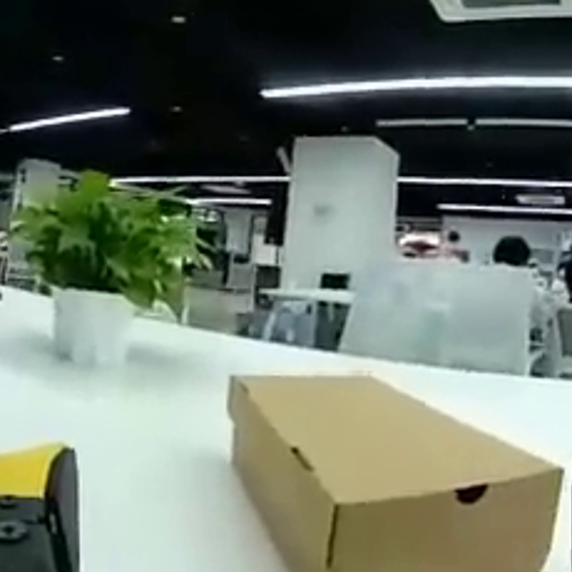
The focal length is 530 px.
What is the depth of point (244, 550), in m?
0.324
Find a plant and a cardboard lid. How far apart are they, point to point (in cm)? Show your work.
Plant: at (103, 239), depth ≈ 81.2 cm
Cardboard lid: at (369, 438), depth ≈ 33.9 cm
Gap in the image plane ≈ 39.5 cm
Depth gap = 81.2 - 33.9 = 47.3 cm
Distance = √(gap in the image plane² + depth gap²) = √(39.5² + 47.3²) = 61.6 cm
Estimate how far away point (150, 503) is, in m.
0.380
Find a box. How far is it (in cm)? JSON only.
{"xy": [401, 513], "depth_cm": 24.6}
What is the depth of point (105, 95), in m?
4.911
